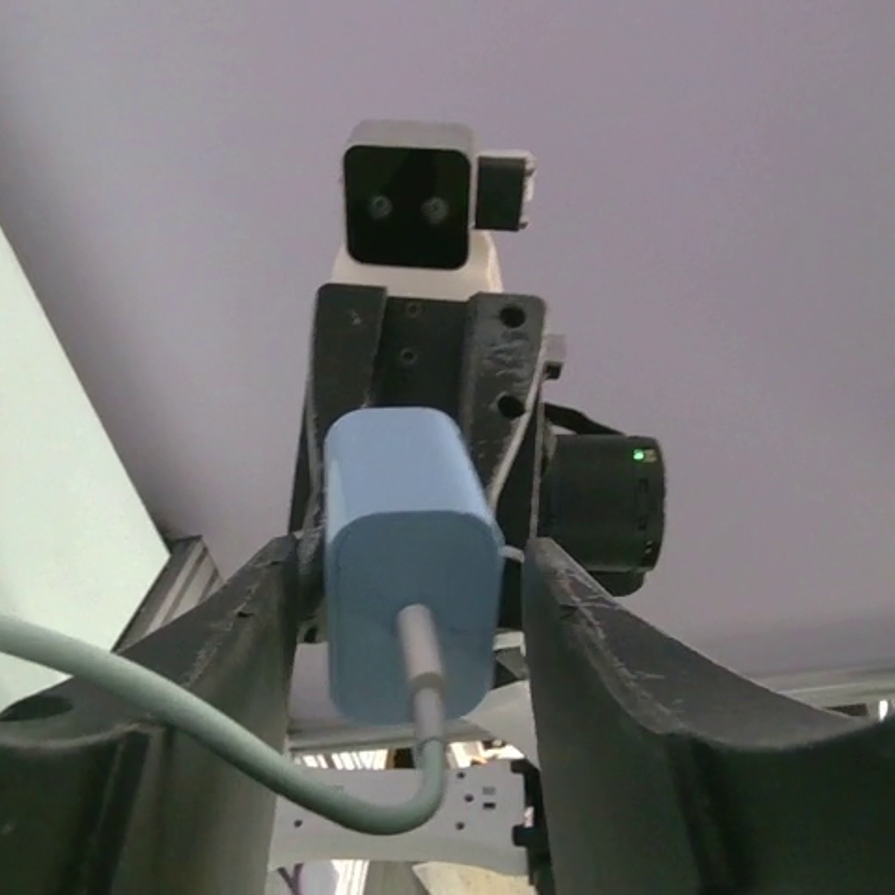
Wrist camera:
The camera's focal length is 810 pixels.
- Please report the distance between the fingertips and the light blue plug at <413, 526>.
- Close to 23 millimetres.
